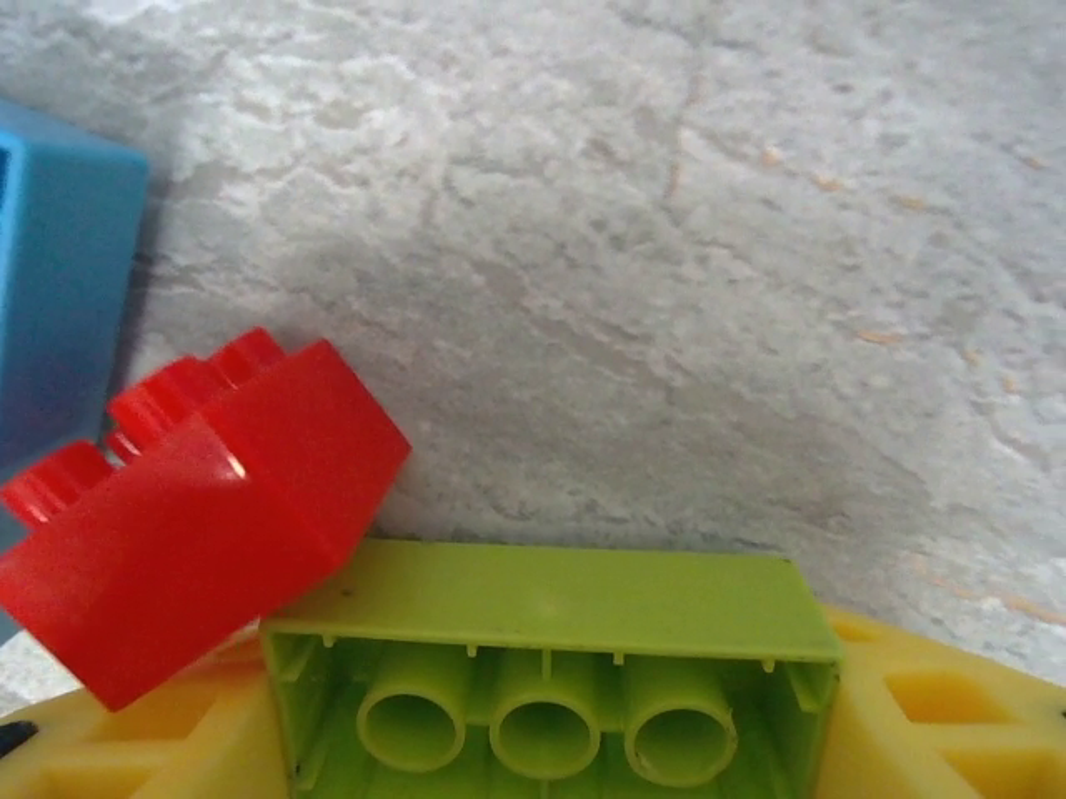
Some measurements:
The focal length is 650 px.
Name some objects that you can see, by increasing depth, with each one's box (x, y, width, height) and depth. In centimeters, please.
1. red toy brick: [0, 330, 410, 379], 5.8 cm
2. blue toy brick: [0, 100, 148, 381], 6.5 cm

